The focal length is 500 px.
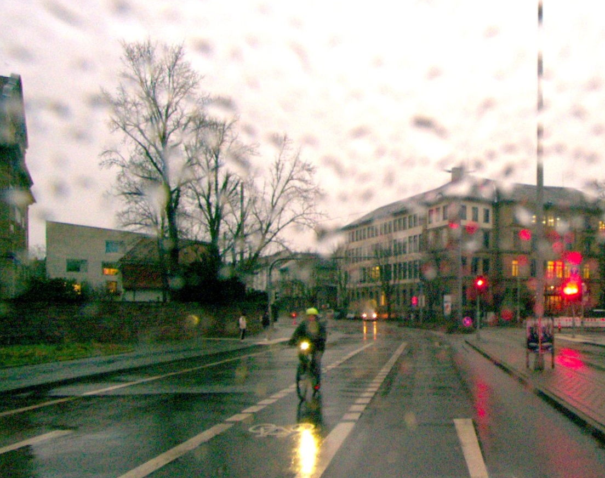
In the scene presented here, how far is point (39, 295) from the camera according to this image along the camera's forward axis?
28136mm

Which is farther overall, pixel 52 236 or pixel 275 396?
pixel 52 236

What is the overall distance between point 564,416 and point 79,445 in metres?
6.77

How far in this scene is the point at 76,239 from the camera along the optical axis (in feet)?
291

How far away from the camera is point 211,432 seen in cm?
753

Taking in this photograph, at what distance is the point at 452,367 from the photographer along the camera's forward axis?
14147mm

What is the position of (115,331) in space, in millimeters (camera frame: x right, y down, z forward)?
(-9572, 5212, 29925)

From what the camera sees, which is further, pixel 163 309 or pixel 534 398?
pixel 163 309

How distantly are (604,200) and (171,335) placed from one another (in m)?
55.2

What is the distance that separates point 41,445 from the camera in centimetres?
757

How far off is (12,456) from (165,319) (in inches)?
1005

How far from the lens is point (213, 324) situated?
35.3 metres

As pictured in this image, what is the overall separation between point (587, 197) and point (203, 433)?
70.5 metres

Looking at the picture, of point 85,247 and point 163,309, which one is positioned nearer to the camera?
point 163,309

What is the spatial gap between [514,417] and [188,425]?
5.17m

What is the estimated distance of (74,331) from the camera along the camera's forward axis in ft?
93.9

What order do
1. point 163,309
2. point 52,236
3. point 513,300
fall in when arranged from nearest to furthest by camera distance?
point 163,309 → point 513,300 → point 52,236

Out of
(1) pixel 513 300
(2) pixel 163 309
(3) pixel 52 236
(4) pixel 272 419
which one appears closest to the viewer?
(4) pixel 272 419

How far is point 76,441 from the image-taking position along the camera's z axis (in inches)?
300

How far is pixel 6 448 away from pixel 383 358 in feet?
40.6

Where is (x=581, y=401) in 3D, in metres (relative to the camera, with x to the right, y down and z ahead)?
(4.59, 2.61, 7.15)

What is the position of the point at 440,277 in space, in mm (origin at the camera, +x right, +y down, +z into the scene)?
(19989, 5122, 68645)

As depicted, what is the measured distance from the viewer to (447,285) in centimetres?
7510
